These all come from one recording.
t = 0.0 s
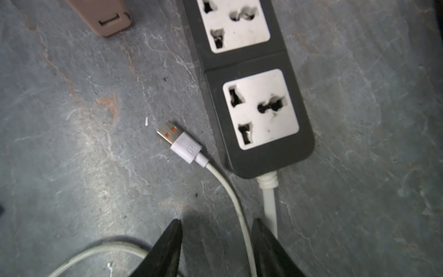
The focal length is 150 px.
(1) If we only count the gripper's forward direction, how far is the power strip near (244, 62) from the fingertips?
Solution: approximately 2.9cm
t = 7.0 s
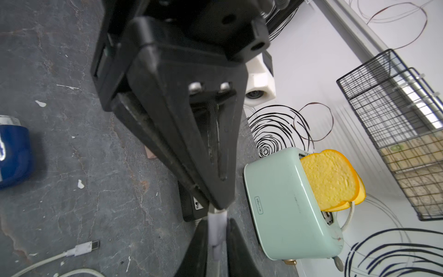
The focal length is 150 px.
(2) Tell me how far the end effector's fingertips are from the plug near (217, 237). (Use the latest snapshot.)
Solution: approximately 0.9cm
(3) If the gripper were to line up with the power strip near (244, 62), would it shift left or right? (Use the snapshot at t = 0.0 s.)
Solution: right
